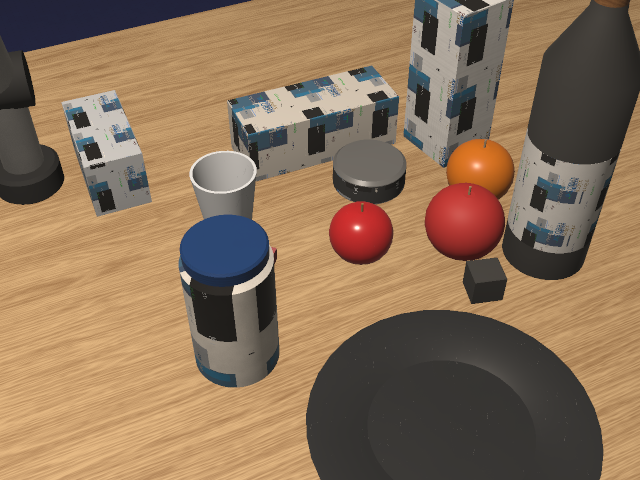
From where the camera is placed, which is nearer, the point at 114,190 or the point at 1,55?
the point at 1,55

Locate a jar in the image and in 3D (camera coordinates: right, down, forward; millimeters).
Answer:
[230,299], at (-73, 48, 657)

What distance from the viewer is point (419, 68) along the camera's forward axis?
36.72 inches

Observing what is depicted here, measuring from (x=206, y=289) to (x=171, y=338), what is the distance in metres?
0.16

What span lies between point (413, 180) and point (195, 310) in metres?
0.38

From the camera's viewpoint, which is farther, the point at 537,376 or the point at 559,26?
the point at 559,26

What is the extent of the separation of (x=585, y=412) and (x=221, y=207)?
1.326 feet

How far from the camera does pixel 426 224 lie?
0.84 metres

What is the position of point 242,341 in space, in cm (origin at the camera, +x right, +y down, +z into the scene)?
(-6.7, 8.8, 69.7)

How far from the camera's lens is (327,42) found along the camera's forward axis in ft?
3.88

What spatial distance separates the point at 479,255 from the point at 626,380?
0.18 m

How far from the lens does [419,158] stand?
988 millimetres

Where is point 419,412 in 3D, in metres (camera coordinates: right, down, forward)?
(0.089, 0.154, 0.724)

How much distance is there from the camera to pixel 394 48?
1.17 metres

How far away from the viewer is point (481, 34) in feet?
2.84

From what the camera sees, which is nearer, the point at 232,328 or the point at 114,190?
the point at 232,328

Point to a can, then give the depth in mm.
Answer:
(369, 171), 916 mm

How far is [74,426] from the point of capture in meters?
0.72

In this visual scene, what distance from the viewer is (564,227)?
79.0 cm
